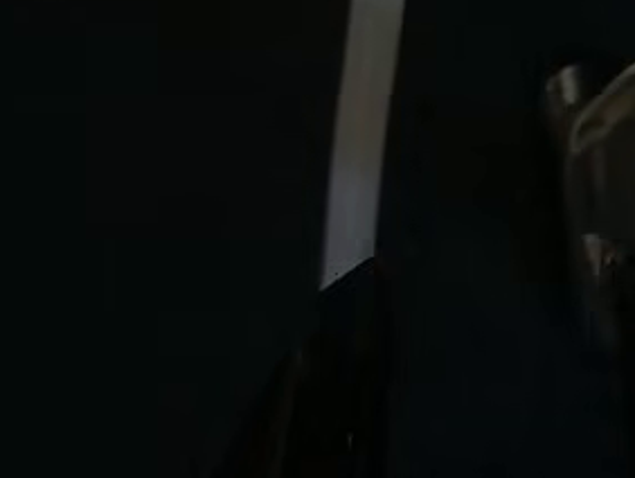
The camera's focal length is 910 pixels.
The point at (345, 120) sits 63 centimetres from the camera.
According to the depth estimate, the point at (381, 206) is 64 centimetres from the camera.
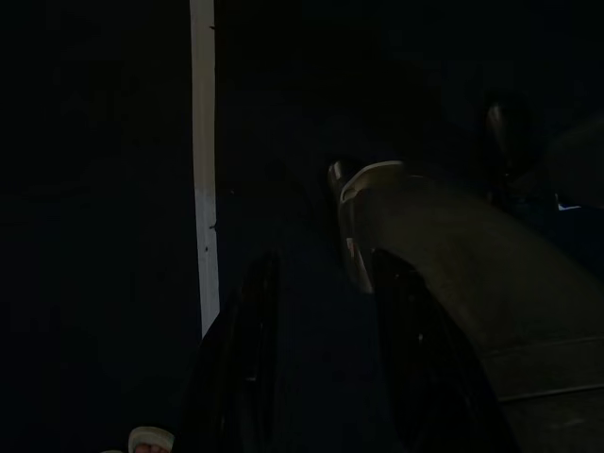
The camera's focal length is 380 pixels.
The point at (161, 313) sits 64 centimetres from the camera.
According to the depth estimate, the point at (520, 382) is 9 centimetres from the camera.
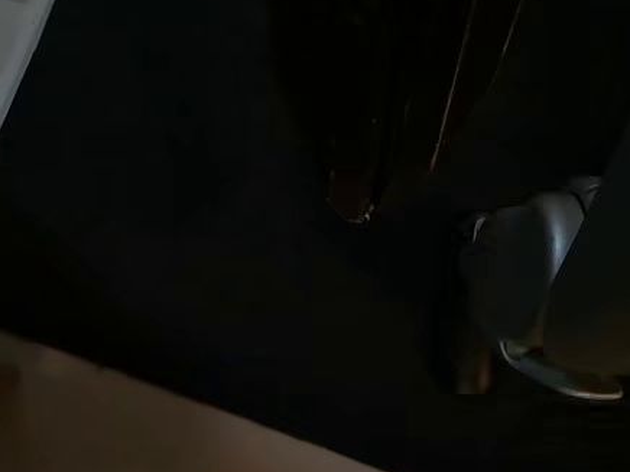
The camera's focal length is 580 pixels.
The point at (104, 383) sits 59 centimetres from the camera.
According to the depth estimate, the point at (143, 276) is 61 centimetres from the camera.
